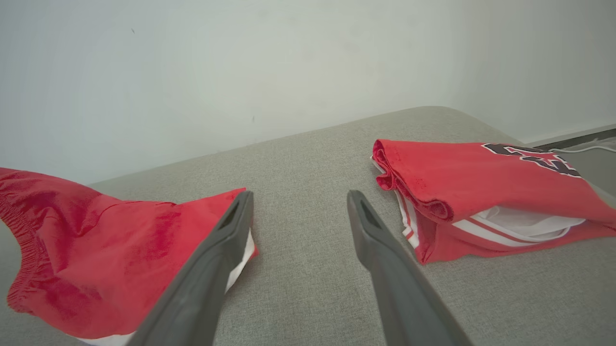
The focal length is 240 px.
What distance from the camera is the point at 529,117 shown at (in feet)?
2.23

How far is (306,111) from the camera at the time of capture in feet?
1.96

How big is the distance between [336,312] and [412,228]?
0.10m

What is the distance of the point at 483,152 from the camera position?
27.7 cm

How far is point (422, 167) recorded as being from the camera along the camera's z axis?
24.7 centimetres

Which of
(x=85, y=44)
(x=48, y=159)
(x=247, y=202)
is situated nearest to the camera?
(x=247, y=202)

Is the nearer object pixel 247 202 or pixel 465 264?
pixel 247 202

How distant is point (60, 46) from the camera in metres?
0.46

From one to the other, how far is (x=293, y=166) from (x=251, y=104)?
0.941ft

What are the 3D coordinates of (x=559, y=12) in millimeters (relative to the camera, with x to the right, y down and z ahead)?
(618, -389, 531)

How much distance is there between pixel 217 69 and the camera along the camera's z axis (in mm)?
521

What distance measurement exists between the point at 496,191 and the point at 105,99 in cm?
72.1

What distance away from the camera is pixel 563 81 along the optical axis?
0.63m

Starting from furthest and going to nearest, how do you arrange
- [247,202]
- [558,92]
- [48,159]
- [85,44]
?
[558,92]
[48,159]
[85,44]
[247,202]

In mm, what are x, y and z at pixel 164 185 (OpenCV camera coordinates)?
(-230, 23, 376)

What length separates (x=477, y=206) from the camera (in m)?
0.17

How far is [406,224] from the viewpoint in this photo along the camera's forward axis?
22.1 cm

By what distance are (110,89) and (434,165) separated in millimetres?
657

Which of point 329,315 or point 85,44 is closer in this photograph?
point 329,315

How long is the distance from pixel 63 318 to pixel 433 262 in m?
0.33

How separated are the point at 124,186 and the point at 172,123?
22.0 centimetres

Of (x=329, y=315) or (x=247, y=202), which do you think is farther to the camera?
(x=329, y=315)

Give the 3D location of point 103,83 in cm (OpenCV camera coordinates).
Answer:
(-45.1, -19.5, 50.4)
